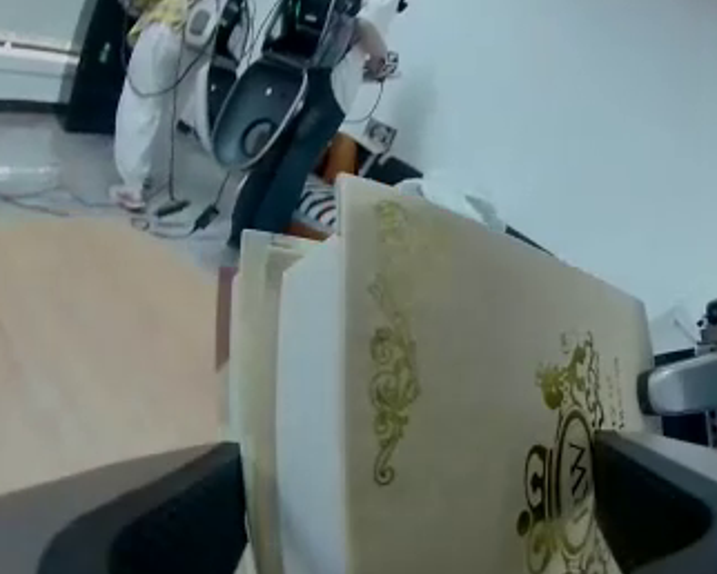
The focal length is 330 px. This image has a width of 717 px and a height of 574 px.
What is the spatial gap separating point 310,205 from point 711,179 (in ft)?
6.438

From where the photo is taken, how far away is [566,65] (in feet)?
4.265

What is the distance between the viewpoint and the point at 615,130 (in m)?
1.253

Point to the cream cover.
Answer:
[484, 477]

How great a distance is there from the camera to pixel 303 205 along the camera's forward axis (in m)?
1.467

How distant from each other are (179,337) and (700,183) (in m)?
2.080

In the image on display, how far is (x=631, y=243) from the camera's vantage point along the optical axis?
4.362 ft

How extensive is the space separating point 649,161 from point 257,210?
74.86 inches

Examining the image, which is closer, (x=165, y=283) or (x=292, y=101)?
(x=165, y=283)

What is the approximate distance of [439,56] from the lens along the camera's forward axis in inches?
64.64

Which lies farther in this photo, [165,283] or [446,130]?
[446,130]

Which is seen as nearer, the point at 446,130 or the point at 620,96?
the point at 620,96

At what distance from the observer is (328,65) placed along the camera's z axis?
109.4 cm

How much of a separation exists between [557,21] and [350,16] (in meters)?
1.190

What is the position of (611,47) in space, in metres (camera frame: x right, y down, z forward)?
(1.222, -1.229, 1.151)

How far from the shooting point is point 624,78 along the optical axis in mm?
1161

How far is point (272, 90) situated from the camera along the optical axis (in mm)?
1159

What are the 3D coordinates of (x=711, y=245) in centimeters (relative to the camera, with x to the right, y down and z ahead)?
(172.8, -19.4, 109.6)
